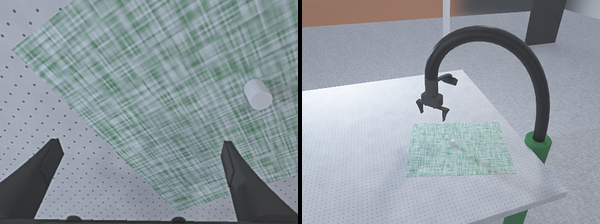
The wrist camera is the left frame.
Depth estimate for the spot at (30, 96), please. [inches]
The camera is separated from the spot at (30, 96) by 8.6 in.
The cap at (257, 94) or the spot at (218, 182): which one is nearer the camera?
Of the two, the cap at (257, 94) and the spot at (218, 182), the one nearest the camera is the cap at (257, 94).
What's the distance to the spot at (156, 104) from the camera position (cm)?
The z-distance from the camera to the spot at (156, 104) is 21.2 cm.
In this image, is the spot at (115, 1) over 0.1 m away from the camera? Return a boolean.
True
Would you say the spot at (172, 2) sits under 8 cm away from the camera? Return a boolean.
False
